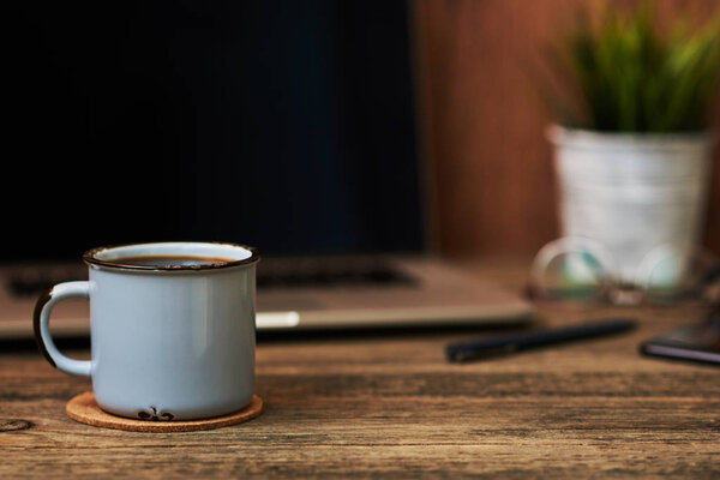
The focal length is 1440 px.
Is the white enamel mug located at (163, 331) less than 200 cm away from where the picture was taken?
yep
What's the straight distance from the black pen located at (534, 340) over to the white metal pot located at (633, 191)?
25 cm
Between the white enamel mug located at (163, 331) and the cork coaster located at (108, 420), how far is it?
6 cm
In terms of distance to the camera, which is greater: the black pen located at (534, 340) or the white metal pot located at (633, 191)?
the white metal pot
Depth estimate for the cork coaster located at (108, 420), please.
73 cm
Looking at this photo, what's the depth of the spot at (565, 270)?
116 cm
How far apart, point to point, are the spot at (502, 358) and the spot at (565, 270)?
28 cm
